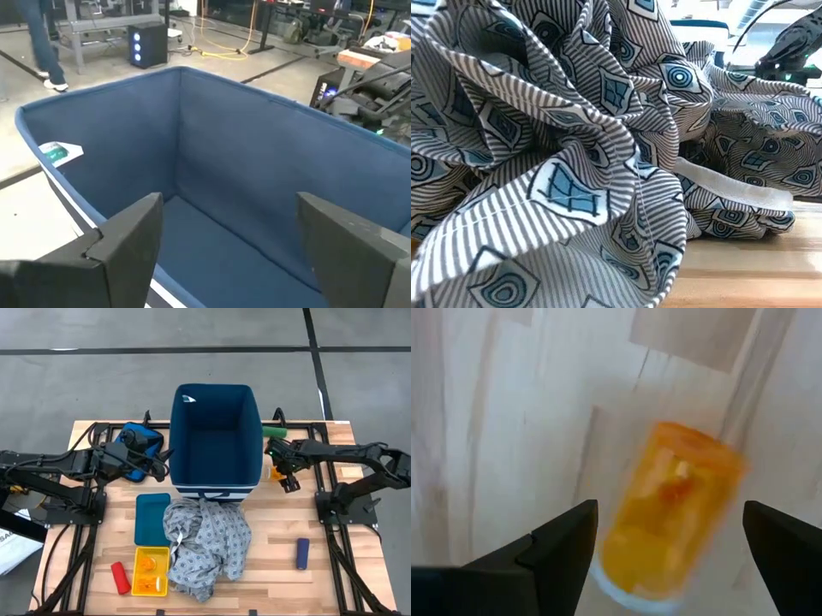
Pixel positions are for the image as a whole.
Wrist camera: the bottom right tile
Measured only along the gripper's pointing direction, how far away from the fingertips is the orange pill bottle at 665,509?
Approx. 0.009m.
